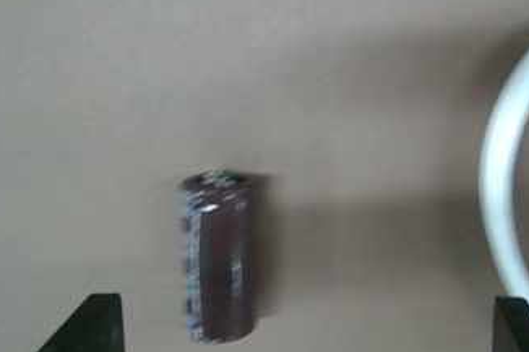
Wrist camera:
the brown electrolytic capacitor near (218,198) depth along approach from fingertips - 8.2 cm
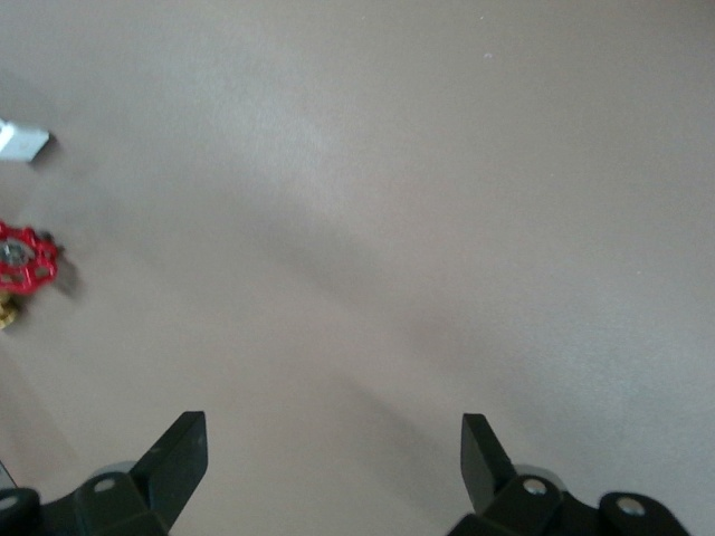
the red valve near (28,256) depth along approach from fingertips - 11.1 cm
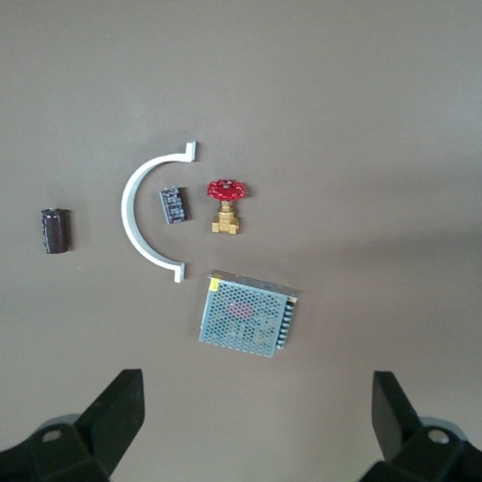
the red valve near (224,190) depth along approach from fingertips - 36.4 cm
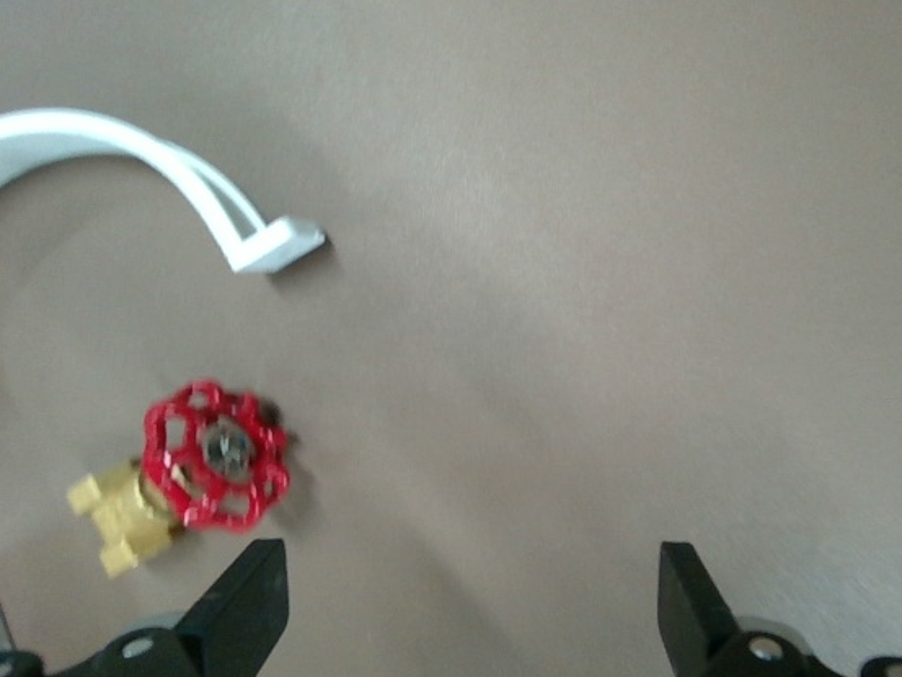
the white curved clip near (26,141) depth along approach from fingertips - 7.0 cm
